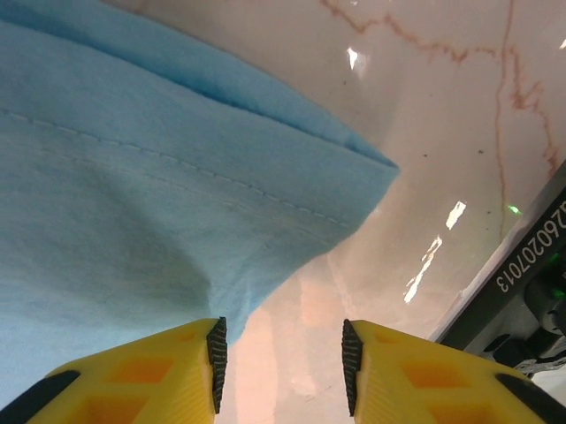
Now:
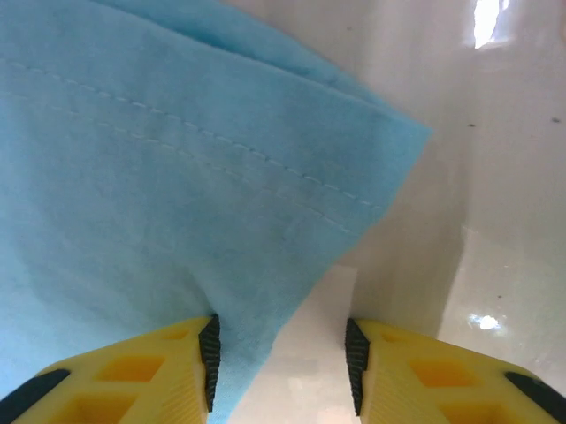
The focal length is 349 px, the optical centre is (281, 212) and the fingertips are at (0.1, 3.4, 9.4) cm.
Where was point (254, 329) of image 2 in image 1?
[231, 312]
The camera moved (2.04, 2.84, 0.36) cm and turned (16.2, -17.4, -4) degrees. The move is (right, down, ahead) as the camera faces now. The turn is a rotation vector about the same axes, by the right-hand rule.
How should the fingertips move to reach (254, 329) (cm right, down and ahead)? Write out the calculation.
Match in image 1: (231, 312)
Lens distortion: small
With the camera's turn undone = (231, 312) rotated by (-16.2, 17.4, 4) degrees = (327, 432)
Shift in y = 432 − 329 = 103 px
Pixels from centre = 432 − 212 = 220 px
Depth = (focal length × move down − pixels from centre × move ahead) / shift = (349 × 2.84 − 220 × 0.36) / 103 = (991.16 − 79.2) / 103 = 911.96 / 103 = 8.9 cm
Right of the camera = (x − centre x) × depth / focal length = (254 − 281) × 8.9 / 349 = -0.7 cm
Down from the camera = (y − centre y) × depth / focal length = (329 − 212) × 8.9 / 349 = 3.0 cm
Offset = (right, down, depth) − fingertips = (-0.7, 3.0, 8.9) − (0.1, 3.4, 9.4) = (-0.8, -0.4, -0.5) cm
Between the fingers? yes
